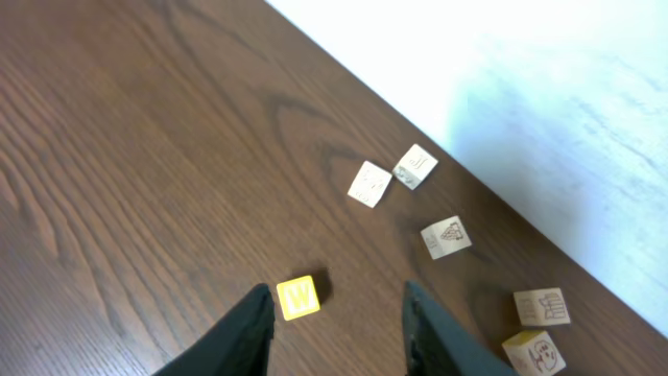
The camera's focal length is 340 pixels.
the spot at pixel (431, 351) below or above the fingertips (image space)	below
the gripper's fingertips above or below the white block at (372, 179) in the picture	below
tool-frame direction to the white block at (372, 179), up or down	down
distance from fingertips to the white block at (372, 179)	9.5 inches
